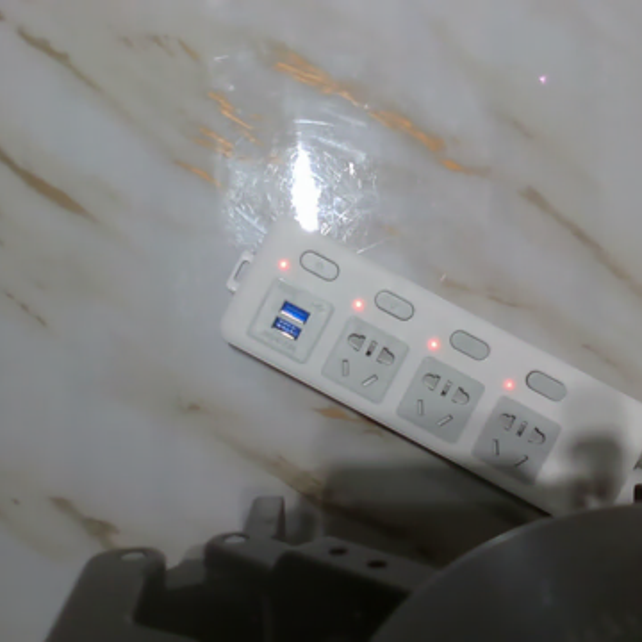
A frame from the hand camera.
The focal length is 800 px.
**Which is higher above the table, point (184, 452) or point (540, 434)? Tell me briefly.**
The one that's higher is point (540, 434).

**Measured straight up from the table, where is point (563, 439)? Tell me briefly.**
Relative to the table, the height of point (563, 439) is 3.0 cm.

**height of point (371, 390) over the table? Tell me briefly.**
Measured up from the table, point (371, 390) is at 3.0 cm.

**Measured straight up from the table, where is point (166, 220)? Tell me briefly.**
Measured up from the table, point (166, 220) is at 0.0 cm.

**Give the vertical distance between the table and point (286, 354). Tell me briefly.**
Point (286, 354) is 2.9 cm above the table.

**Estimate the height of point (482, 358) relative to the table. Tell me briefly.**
Relative to the table, the height of point (482, 358) is 3.1 cm.

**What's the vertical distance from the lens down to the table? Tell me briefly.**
The camera is 42.8 cm above the table.

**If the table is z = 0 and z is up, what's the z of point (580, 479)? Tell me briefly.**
Relative to the table, the height of point (580, 479) is 2.8 cm.

